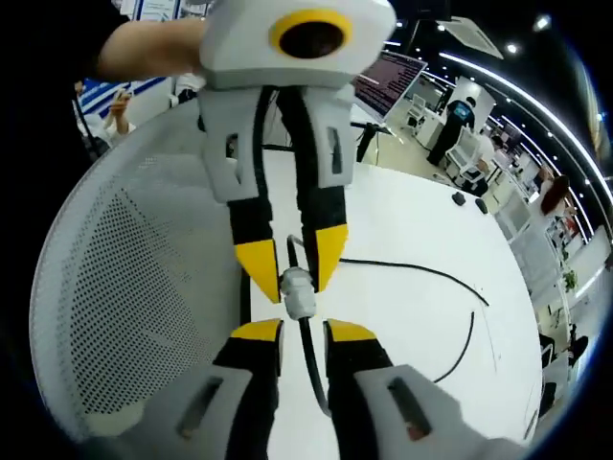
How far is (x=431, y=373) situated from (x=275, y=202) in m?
0.453

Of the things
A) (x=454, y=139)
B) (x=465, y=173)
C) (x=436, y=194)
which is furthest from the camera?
(x=454, y=139)

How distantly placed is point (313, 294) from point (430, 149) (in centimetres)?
438.6

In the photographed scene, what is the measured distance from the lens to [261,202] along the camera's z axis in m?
0.096

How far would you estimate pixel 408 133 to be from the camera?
3.704m

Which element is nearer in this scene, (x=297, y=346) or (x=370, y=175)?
(x=297, y=346)

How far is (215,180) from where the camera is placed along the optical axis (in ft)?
0.286

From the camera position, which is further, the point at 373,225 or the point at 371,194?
the point at 371,194

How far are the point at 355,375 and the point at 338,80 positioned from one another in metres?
0.127

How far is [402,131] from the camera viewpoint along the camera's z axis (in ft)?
12.008

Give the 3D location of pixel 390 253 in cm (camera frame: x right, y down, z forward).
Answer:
(17.3, 4.2, 39.4)

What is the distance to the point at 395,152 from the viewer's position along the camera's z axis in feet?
8.775

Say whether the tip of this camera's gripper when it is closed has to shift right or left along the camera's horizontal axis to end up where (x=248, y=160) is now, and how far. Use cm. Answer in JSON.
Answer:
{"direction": "left", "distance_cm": 3.2}

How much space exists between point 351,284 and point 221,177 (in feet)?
0.957

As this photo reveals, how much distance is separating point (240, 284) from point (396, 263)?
0.979ft

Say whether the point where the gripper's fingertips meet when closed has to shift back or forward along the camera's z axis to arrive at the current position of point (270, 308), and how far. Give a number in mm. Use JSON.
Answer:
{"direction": "forward", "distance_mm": 150}

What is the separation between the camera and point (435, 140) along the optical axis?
311.4cm

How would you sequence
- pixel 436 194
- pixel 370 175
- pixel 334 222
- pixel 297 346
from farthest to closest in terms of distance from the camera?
pixel 436 194 → pixel 370 175 → pixel 297 346 → pixel 334 222

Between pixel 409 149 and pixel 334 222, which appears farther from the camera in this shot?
pixel 409 149

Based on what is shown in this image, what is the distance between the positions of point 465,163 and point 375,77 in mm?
2502

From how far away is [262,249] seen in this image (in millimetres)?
101

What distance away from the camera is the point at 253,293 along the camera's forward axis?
0.282 meters

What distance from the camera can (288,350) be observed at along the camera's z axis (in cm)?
24.3

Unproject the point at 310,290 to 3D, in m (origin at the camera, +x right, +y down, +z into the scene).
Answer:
(0.002, 0.034, 0.115)

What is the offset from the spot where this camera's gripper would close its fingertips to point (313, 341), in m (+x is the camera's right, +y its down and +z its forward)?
(0.005, 0.092, 0.132)

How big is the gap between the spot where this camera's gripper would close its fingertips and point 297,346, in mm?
157

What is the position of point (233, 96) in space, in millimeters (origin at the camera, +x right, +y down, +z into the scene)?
(-35, -64, 75)
